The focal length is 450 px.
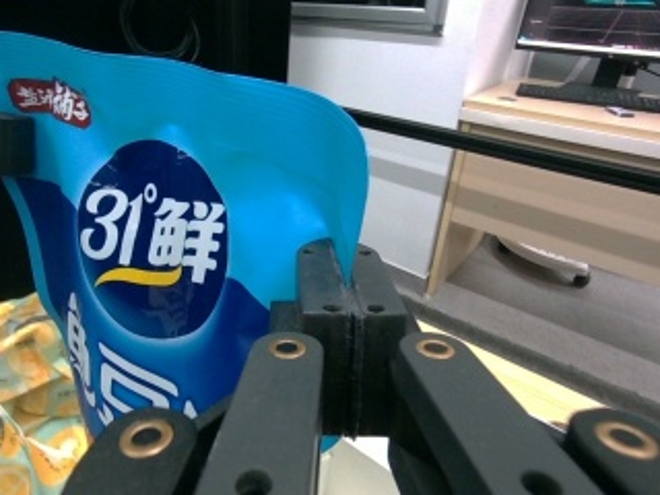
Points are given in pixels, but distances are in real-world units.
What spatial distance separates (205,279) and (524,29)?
1.78 metres

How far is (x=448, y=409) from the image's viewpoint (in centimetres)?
5.7

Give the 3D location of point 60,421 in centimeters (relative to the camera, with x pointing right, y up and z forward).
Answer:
(-26.8, -17.4, 42.1)

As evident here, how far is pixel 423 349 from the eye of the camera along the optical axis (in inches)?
2.77

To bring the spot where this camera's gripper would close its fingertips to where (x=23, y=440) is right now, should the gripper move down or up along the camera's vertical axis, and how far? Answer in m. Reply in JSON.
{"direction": "down", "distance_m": 0.116}

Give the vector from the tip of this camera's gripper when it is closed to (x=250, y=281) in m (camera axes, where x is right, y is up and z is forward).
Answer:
(-0.022, -0.001, 0.012)

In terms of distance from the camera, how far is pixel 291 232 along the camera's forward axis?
11.2 centimetres

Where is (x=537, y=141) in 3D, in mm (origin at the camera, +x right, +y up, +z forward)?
(579, 299, 1307)

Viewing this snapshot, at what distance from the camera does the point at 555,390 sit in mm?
558

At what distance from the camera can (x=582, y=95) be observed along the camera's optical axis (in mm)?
1459

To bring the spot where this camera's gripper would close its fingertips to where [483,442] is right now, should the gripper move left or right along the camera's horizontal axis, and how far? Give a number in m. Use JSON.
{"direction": "right", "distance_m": 0.018}

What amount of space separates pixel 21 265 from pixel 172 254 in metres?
1.47

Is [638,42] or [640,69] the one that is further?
[640,69]

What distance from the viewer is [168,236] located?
14.4 centimetres

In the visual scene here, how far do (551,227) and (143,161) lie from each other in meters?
1.47

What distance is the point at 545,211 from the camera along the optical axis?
1415 millimetres

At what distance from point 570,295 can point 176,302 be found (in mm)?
1912

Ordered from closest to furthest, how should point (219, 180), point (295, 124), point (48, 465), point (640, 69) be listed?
point (295, 124), point (219, 180), point (48, 465), point (640, 69)

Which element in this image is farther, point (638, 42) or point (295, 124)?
point (638, 42)

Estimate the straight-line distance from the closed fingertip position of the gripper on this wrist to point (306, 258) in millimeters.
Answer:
16

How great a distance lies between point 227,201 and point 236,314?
0.03 meters

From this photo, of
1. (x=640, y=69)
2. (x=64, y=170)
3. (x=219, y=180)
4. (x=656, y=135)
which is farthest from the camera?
(x=640, y=69)

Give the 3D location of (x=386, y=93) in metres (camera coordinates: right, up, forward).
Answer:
(0.186, 0.516, 1.522)

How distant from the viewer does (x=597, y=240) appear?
136.3cm

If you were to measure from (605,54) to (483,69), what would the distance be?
39.0 cm

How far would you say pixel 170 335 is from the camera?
156mm

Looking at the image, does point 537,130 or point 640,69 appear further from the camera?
point 640,69
